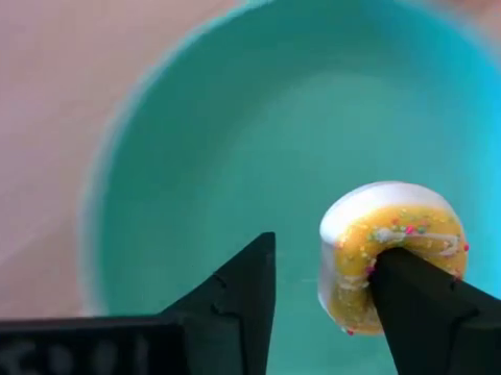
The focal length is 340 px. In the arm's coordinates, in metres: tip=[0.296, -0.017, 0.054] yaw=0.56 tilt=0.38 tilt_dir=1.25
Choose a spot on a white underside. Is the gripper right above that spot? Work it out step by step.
White underside: at (385, 195)
Spot straight below the gripper: (327, 249)
Error right in the picture ≈ 0.009 m
Error up in the picture ≈ 0.019 m
Picture right, in the arm's axes = (cos(yaw), sin(yaw)) = (cos(0.56), sin(0.56)) = (0.847, 0.531)
Picture up, in the arm's axes = (-sin(yaw), cos(yaw)) = (-0.531, 0.847)
Move = error right * picture right + error up * picture up = 0.009 * (0.847, 0.531) + 0.019 * (-0.531, 0.847) = (-0.002, 0.021) m
Target = tip + move = (0.296, -0.017) + (-0.002, 0.021) = (0.294, 0.004) m
Distance to move = sqrt((-0.002)^2 + 0.021^2) = 0.021 m
Lined up (within 0.02 m)? 0.021 >= 0.02, so no
